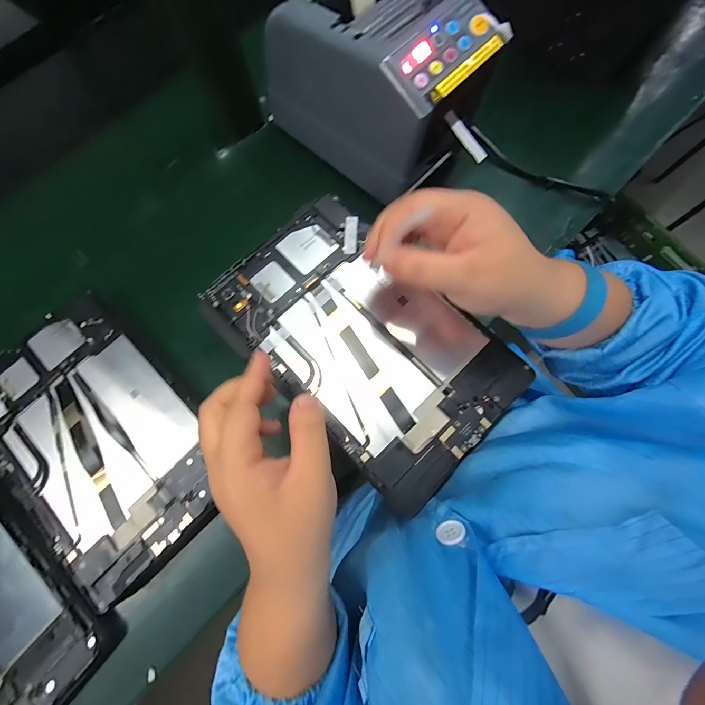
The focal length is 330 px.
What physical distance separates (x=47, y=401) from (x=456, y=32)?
0.45 m

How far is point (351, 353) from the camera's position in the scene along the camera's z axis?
269mm

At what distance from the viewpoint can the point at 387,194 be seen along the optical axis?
0.34 m

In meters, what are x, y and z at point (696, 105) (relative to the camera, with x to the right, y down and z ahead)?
(0.420, -0.302, 0.408)

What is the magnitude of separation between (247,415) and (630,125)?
51.4cm

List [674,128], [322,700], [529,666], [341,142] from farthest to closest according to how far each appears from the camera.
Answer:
[674,128], [341,142], [322,700], [529,666]

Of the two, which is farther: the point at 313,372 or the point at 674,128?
the point at 674,128

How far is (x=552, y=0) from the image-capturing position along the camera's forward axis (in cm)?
37.7

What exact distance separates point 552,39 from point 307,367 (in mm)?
498

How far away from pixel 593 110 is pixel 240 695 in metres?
0.70

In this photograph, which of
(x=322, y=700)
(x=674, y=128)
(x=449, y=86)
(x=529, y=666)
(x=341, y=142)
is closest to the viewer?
(x=529, y=666)

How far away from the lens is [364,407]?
0.846ft

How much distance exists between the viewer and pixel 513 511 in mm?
206

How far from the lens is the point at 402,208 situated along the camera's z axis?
192mm

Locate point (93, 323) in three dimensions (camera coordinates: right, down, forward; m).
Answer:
(-0.242, -0.027, 0.312)

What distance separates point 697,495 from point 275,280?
0.973ft

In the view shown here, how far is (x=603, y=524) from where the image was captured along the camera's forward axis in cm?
16.9

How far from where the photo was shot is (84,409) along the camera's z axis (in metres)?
0.29

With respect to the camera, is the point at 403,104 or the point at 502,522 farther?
the point at 403,104

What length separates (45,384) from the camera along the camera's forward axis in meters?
0.30

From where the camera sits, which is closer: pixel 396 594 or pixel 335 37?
pixel 396 594

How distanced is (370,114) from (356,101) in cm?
1.6

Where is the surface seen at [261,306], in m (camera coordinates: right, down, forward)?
(-0.075, -0.038, 0.277)
